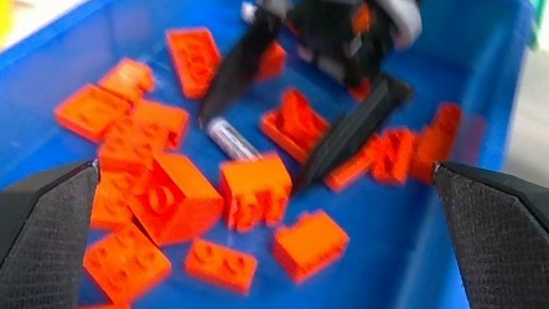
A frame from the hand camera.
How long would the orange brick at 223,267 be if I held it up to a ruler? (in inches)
That's around 1.2 inches.
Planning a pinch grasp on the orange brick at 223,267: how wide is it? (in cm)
I'd put it at 1.7 centimetres.
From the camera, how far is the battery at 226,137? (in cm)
Close to 27.3 centimetres.
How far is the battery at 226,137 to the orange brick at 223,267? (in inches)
~3.1 inches
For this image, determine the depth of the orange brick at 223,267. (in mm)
Depth: 220 millimetres.
